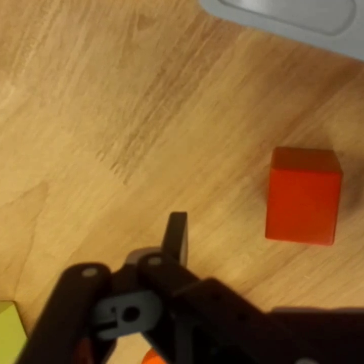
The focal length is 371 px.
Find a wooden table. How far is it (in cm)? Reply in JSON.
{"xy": [89, 127], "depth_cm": 19.2}
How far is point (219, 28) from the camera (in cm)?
16.4
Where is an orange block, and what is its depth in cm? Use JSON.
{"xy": [303, 202], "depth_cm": 14.7}
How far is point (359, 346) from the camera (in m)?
0.08
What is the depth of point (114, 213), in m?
0.21
